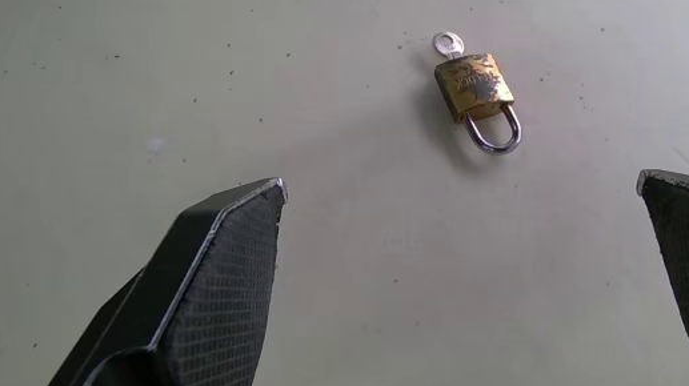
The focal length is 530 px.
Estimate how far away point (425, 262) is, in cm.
15.1
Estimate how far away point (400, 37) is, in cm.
19.7
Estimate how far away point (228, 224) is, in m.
0.07
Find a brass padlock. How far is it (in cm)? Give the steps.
Location: (472, 85)
Endpoints: (448, 106), (502, 78)
Apparent size = sqrt((502 - 448)^2 + (106 - 78)^2) = 61 px
True size: about 2.1 cm
Distance = focal length * true size / apparent size = 530 * 2.1 / 61 = 18.2 cm
